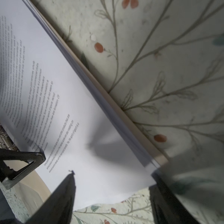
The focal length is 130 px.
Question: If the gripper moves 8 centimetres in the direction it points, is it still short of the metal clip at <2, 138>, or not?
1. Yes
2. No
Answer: 1

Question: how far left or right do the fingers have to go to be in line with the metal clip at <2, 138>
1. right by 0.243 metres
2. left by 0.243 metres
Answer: 2

